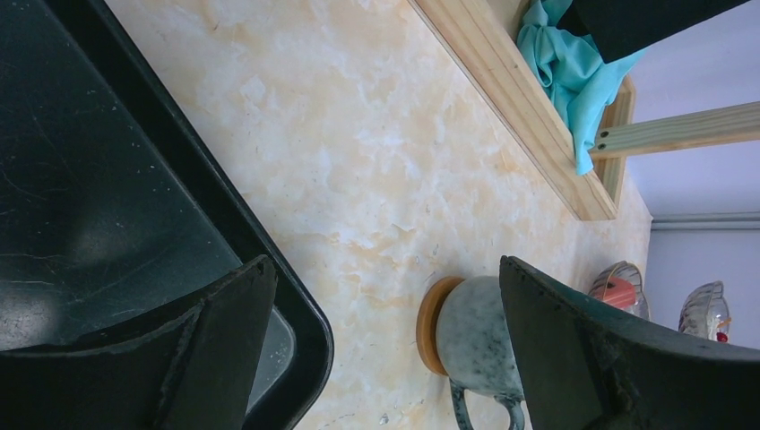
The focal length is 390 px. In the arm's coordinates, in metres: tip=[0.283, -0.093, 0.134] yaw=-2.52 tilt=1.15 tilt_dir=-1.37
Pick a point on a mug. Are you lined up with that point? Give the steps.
Mug: at (473, 344)
Going straight down, the gripper lands at: (254, 263)
Offset right in the image ≈ 0.145 m
Offset up in the image ≈ -0.059 m
Image right, in the arm's axes = (cos(yaw), sin(yaw)) = (cos(-2.52), sin(-2.52)) = (-0.813, -0.582)
Image up, in the arm's axes = (-sin(yaw), cos(yaw)) = (0.582, -0.813)
Move = offset right * image right + offset up * image up = 0.145 * (-0.813, -0.582) + (-0.059) * (0.582, -0.813) = (-0.152, -0.036) m
Target = tip + move = (0.283, -0.093) + (-0.152, -0.036) = (0.131, -0.129) m
Distance to move = sqrt((-0.152)^2 + (-0.036)^2) = 0.156 m
Lined up (within 0.02 m)? 0.156 >= 0.02, so no
